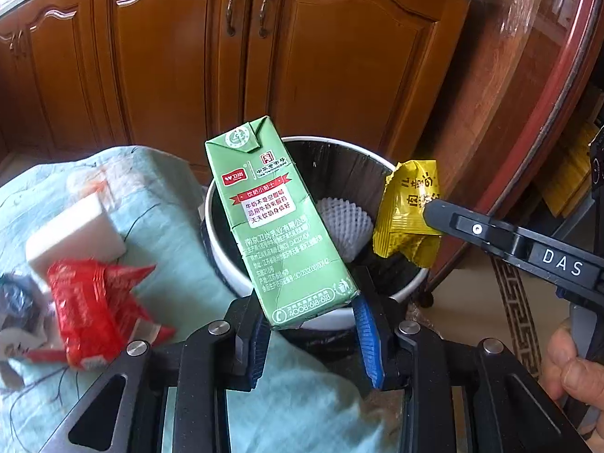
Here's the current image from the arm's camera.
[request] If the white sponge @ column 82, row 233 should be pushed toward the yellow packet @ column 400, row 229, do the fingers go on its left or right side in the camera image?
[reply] Left.
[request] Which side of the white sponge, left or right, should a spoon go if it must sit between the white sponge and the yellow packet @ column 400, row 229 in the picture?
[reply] Right.
